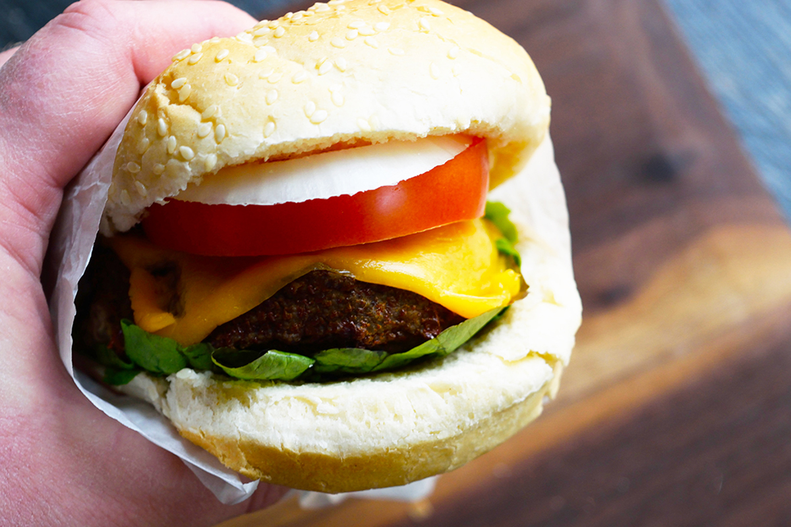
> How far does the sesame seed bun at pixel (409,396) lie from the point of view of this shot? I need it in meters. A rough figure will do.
Depth: 0.17 meters.
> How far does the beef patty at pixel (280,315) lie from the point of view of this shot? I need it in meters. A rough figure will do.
Depth: 0.17 meters.
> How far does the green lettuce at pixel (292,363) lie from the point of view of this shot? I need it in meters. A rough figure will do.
Depth: 0.17 meters.
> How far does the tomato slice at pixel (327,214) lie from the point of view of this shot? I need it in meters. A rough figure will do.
Depth: 0.16 meters.
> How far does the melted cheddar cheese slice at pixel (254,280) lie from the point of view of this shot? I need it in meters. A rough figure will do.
Depth: 0.17 meters.
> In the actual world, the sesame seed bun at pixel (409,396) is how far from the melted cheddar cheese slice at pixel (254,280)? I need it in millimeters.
roughly 40 millimeters
